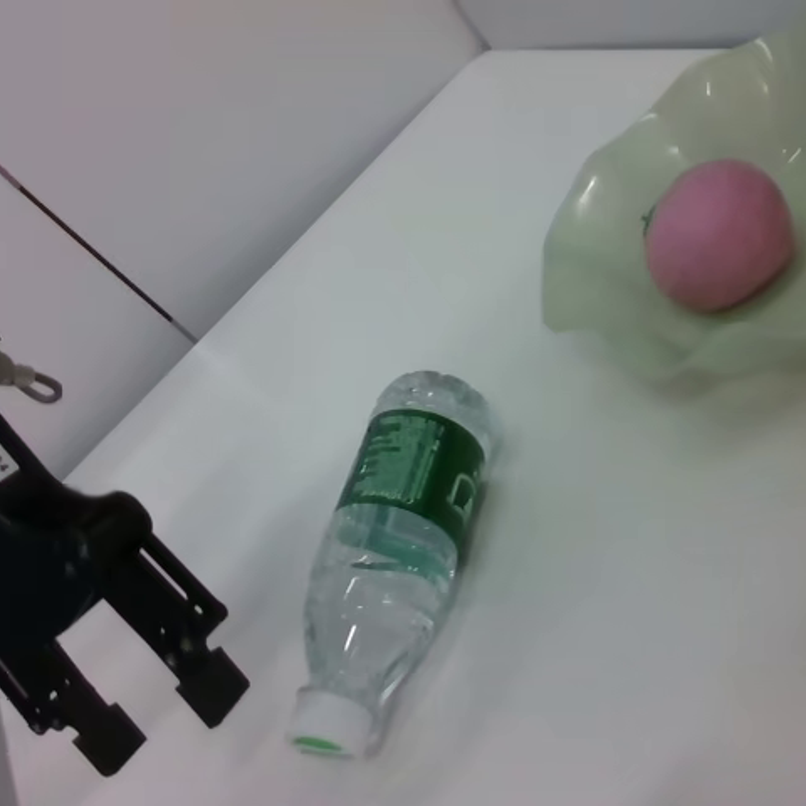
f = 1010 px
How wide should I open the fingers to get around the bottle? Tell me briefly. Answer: The width of the bottle is 6.0 cm.
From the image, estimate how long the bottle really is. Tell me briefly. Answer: The maximum extent of the bottle is roughly 17.7 cm.
